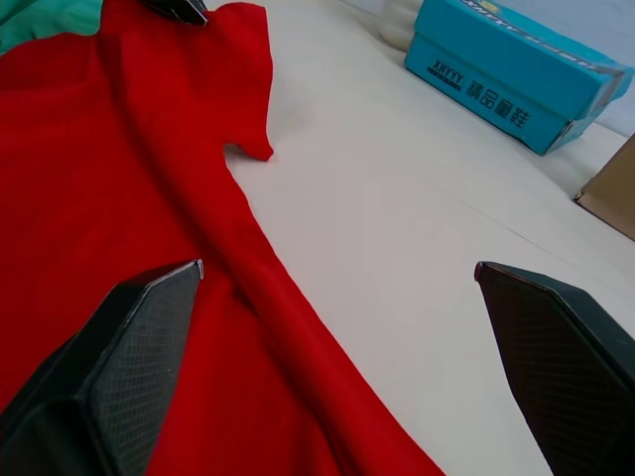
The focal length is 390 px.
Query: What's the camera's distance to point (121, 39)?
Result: around 282 mm
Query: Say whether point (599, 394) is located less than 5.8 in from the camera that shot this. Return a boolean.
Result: true
